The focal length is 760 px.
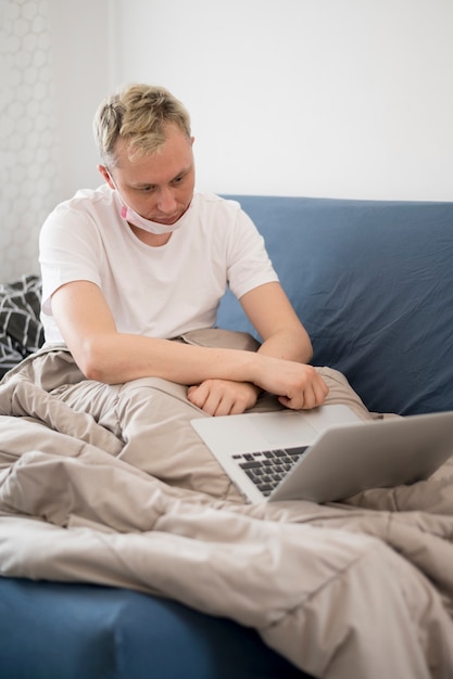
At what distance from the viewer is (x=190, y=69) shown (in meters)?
2.51

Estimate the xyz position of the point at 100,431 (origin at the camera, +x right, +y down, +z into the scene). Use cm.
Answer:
(-20, 15, 123)

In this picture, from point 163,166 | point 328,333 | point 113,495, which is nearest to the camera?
point 113,495

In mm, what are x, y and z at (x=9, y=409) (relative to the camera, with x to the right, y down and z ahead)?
(-397, 128, 1385)

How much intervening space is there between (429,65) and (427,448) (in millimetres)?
1096

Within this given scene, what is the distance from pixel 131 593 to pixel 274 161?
5.28ft

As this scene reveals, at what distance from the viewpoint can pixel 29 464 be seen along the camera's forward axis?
103 cm

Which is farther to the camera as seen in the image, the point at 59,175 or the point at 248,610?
the point at 59,175

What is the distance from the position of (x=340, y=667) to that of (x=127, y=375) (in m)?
0.67

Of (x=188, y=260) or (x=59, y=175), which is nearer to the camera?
(x=188, y=260)

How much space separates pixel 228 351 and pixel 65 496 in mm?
456

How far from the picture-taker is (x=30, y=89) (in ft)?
8.49

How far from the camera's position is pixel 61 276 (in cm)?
144

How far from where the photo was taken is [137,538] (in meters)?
0.91

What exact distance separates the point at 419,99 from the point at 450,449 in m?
1.03

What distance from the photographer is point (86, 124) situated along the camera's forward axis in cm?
283

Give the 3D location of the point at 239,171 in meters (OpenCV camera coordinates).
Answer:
(0.04, -0.53, 2.38)

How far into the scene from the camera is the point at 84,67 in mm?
2795

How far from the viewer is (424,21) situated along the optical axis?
1.79 m

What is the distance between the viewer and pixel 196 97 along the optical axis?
8.20 ft

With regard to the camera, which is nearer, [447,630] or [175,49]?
[447,630]

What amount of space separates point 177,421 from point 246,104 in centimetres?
142

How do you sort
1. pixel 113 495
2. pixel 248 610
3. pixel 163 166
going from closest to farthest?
pixel 248 610
pixel 113 495
pixel 163 166
